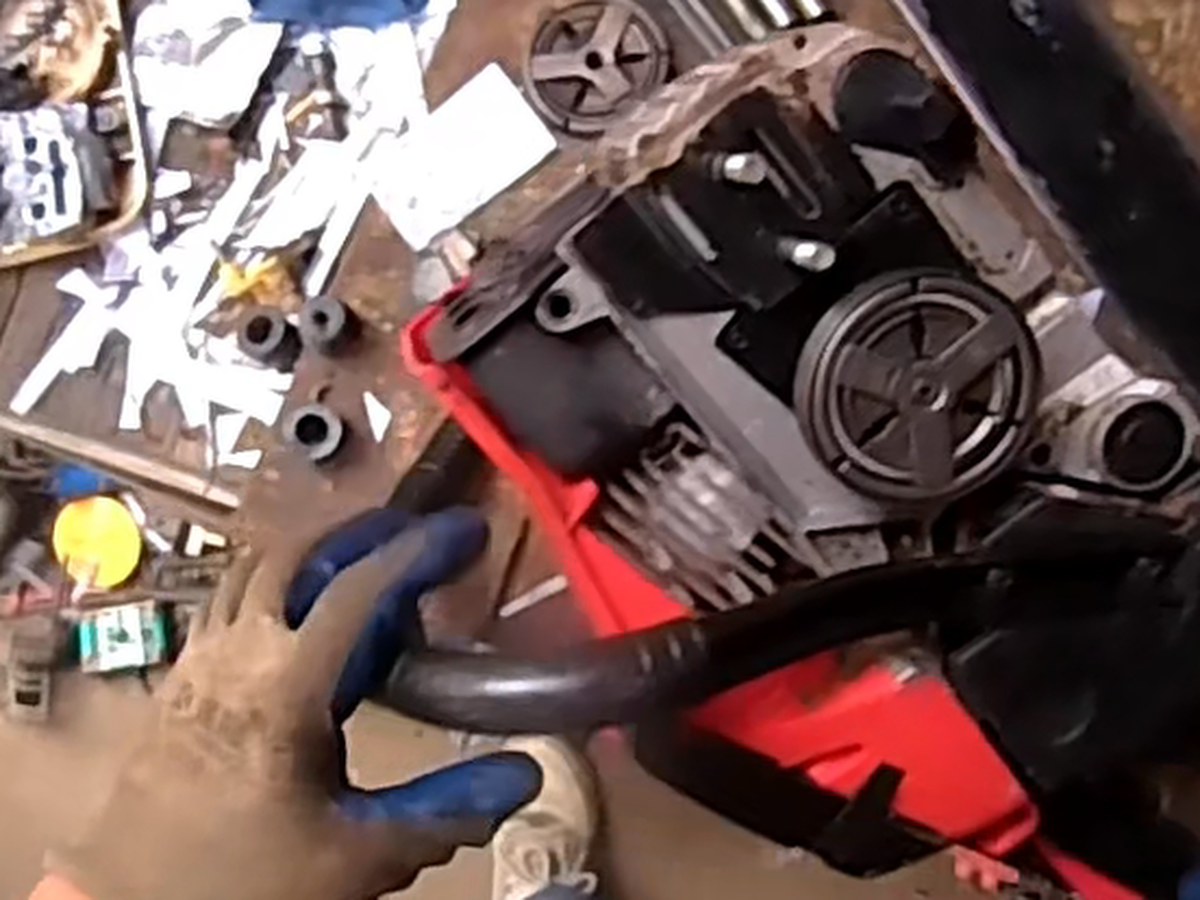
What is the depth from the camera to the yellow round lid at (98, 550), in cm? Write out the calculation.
Edge pixels: (98, 494), (98, 593)
Physical size across the line of sight ~ 10.7 cm
Size in pixels = 593 - 494 = 99 px
Focal length ~ 1320 px
Depth = focal length * physical size / size in pixels = 1320 * 10.7 / 99 = 142.7 cm
